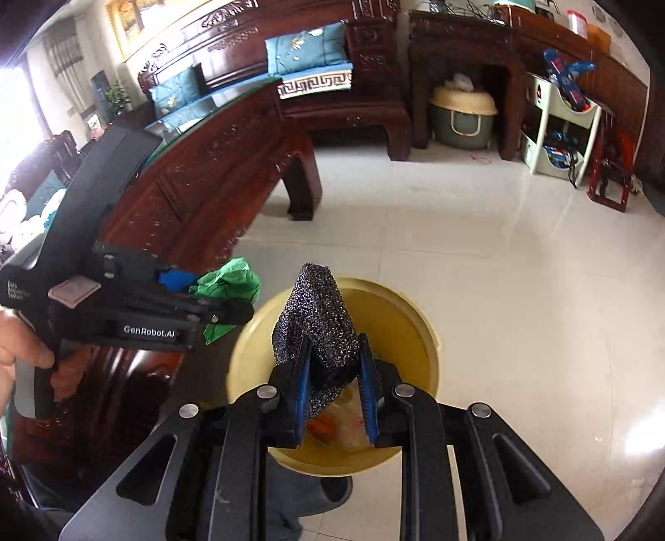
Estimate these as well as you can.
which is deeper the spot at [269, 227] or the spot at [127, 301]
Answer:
The spot at [269, 227] sits farther back.
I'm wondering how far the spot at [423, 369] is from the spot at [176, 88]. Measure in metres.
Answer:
Just about 2.232m.
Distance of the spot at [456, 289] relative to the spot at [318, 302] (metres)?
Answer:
approx 0.625m
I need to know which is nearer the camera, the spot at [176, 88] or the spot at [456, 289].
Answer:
The spot at [456, 289] is in front.
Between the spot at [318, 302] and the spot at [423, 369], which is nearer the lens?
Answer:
The spot at [318, 302] sits closer.
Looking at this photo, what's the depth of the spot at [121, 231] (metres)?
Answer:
About 0.262m.
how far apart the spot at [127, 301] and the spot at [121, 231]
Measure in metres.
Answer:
I'd say 0.275m.
